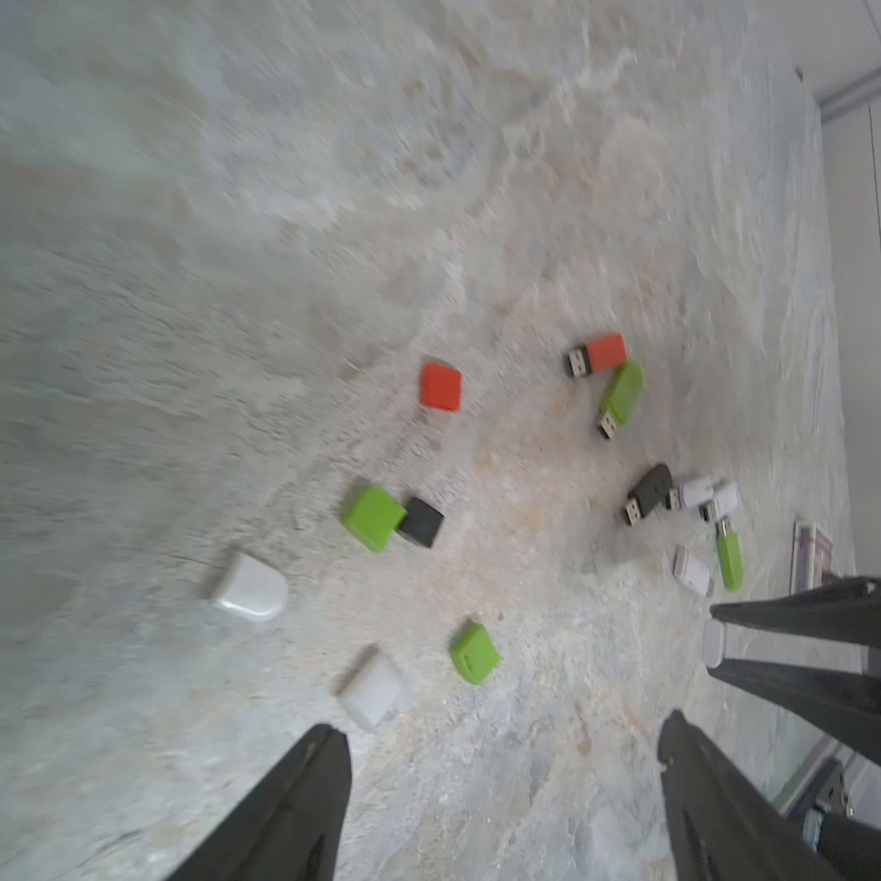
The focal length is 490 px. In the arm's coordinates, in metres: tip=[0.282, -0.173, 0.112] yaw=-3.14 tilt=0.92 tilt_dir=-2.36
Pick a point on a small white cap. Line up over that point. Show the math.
Small white cap: at (251, 595)
Spot straight below the gripper: (309, 651)
Error right in the picture ≈ -0.020 m
Error up in the picture ≈ 0.020 m
Picture right, in the arm's axes = (cos(yaw), sin(yaw)) = (cos(-3.14), sin(-3.14)) = (-1.000, -0.002)
Picture up, in the arm's axes = (-sin(yaw), cos(yaw)) = (0.002, -1.000)
Move = error right × picture right + error up × picture up = -0.020 × (-1.000, -0.002) + 0.020 × (0.002, -1.000) = (0.020, -0.020) m
Goal = tip + move = (0.282, -0.173) + (0.020, -0.020) = (0.302, -0.193) m
Distance to move = √(0.020² + (-0.020)²) = 0.028 m
Lined up before the move (within 0.02 m)? 0.028 ≥ 0.02, so no
